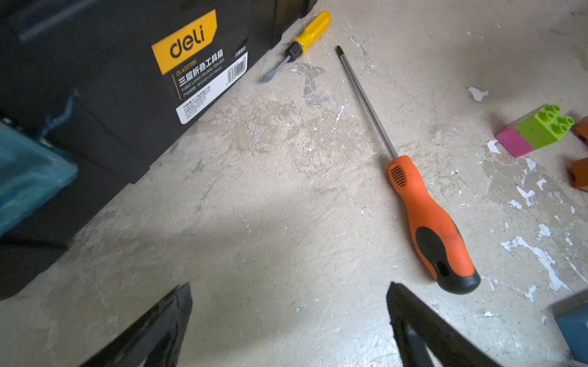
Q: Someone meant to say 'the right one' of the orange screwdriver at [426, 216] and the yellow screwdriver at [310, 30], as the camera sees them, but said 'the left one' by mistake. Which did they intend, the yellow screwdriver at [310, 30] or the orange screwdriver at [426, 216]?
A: The orange screwdriver.
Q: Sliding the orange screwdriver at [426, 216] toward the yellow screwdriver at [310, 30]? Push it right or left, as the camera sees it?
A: Left.
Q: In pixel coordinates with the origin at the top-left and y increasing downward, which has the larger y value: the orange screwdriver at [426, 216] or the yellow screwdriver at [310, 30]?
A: The orange screwdriver.
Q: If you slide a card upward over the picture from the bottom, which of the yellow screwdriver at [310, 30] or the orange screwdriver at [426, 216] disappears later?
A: The yellow screwdriver.
